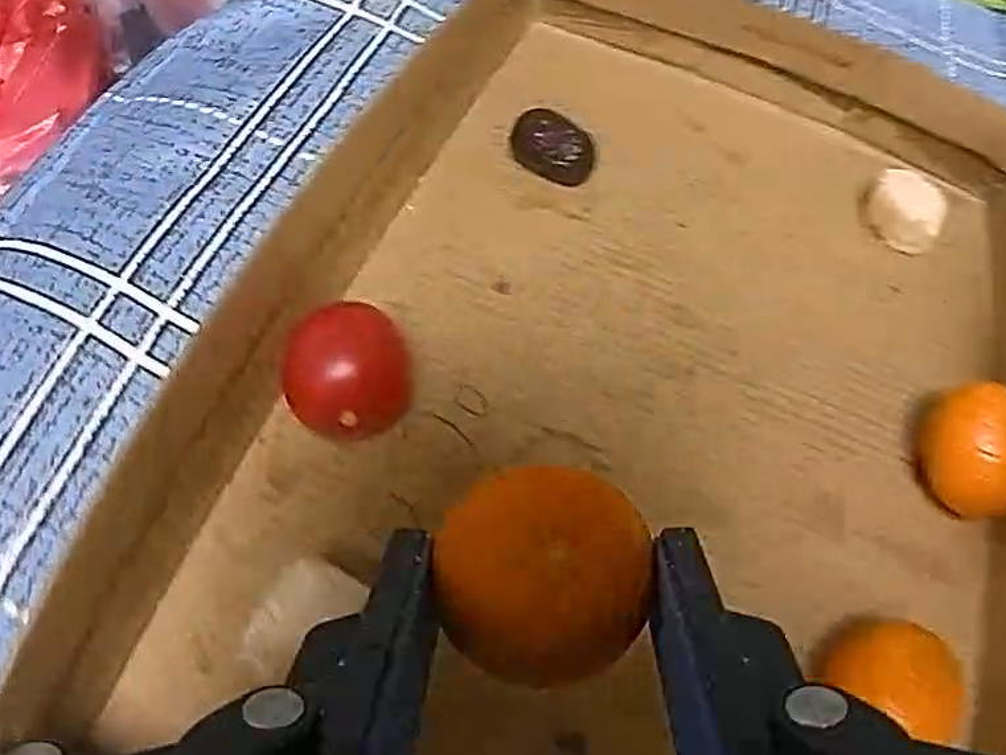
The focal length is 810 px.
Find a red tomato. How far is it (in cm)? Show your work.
Location: (347, 358)
Edge pixels: (346, 300), (346, 438)
Size in pixels = 438 - 300 = 138 px
Actual size ≈ 3.1 cm
Distance = focal length · actual size / size in pixels = 810 · 3.1 / 138 = 18.2 cm
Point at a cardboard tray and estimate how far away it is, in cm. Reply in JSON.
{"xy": [698, 323], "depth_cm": 22.5}
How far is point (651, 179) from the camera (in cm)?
25.7
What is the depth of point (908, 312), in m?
0.242
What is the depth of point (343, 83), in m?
0.257
